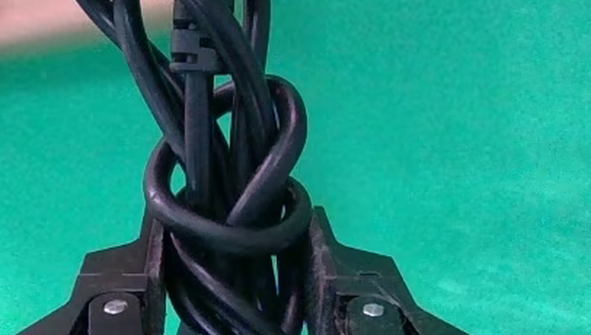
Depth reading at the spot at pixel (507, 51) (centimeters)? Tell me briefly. The spot at pixel (507, 51) lies at roughly 32.6 centimetres from the camera.
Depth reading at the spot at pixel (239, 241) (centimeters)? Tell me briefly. The spot at pixel (239, 241) lies at roughly 14.0 centimetres from the camera.
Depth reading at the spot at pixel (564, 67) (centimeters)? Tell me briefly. The spot at pixel (564, 67) lies at roughly 32.2 centimetres from the camera.
